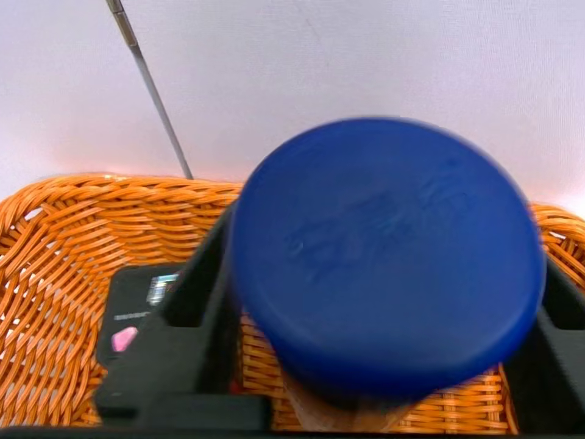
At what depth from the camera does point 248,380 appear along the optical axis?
0.22 metres

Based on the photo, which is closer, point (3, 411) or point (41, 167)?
point (3, 411)

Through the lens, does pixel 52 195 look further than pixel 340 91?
Yes

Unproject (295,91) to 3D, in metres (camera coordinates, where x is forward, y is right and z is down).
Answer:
(0.157, 0.002, -0.051)

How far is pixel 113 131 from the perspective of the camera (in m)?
0.19

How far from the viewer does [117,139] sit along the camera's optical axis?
0.19m

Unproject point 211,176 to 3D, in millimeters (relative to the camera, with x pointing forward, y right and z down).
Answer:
(206, -41, -22)

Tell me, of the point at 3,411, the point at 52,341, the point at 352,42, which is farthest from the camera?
the point at 52,341

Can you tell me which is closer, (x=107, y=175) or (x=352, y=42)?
(x=352, y=42)

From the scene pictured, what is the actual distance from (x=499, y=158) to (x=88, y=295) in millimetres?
228

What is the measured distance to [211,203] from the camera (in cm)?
19.9

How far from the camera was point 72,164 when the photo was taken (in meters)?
0.21

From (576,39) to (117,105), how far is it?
6.98 inches

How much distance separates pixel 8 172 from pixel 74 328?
92 millimetres

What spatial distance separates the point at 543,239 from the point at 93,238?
0.761ft

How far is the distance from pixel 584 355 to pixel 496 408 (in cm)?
16.2

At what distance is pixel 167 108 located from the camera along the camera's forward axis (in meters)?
0.17

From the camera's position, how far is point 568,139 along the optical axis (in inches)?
6.20

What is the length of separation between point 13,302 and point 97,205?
2.28 inches

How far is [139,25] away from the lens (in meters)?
0.14

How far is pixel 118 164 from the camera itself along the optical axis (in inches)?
8.19

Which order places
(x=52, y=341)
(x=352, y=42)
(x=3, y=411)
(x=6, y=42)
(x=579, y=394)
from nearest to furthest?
1. (x=579, y=394)
2. (x=352, y=42)
3. (x=6, y=42)
4. (x=3, y=411)
5. (x=52, y=341)

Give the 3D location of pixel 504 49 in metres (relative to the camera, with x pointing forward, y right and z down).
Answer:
(0.131, 0.073, -0.059)
